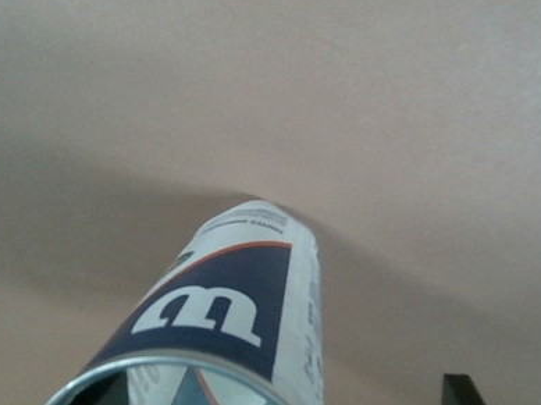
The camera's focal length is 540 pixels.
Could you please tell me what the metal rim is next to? The metal rim is next to the dark blue and white label, at the end of the can nearest the camera.
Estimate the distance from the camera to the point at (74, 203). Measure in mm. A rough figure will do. 334 mm
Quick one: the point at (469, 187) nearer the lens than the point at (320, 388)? no
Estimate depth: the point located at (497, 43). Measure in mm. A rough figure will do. 300 mm
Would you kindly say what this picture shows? The picture shows a close view of a labelled can against a plain beige-grey surface.
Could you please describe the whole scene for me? A can with a dark blue and white label, an orange stripe and a white lowercase letter lies at the bottom of the view, with its metal rim toward the camera. Behind it is a plain beige-grey surface with soft shadows across it. A small dark object is partly visible at the bottom right edge.
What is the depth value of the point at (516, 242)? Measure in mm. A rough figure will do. 326 mm
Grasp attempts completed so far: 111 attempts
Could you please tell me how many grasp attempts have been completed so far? So far, 111 grasp attempts have been completed.
